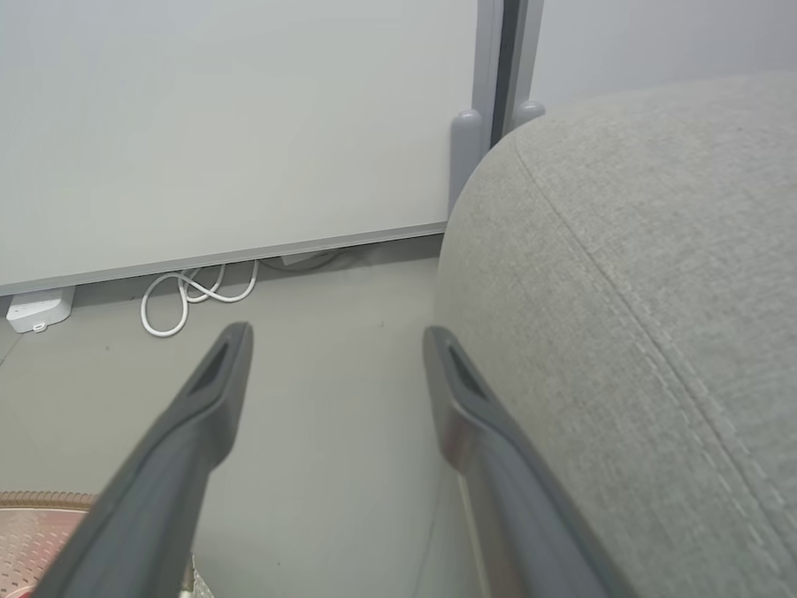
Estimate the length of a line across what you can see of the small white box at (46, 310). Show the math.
Actual size: about 10.3 cm
Opposite edges: (6, 315), (71, 307)
Size in the image = sqrt((71 - 6)^2 + (315 - 307)^2) = 65 px
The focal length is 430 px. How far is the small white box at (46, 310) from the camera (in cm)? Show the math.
Depth = focal length * actual size / size in the image = 430 * 10.3 / 65 = 68.1 cm
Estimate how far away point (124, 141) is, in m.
0.55
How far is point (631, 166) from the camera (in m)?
0.20
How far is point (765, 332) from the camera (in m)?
0.12
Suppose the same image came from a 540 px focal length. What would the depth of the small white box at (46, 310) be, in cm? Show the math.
Depth = focal length * actual size / size in the image = 540 * 10.3 / 65 = 85.6 cm
